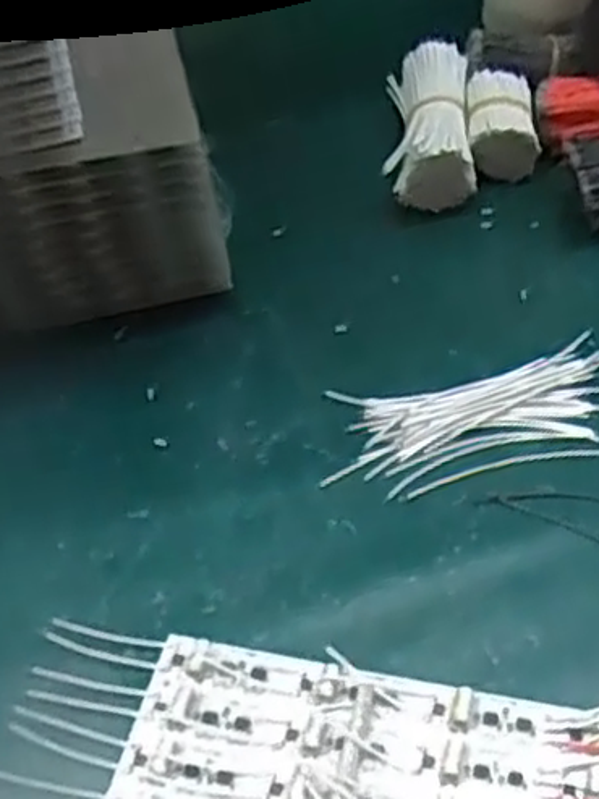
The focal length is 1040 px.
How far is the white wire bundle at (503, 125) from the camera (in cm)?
51.9
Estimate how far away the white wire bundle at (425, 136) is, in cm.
51.6
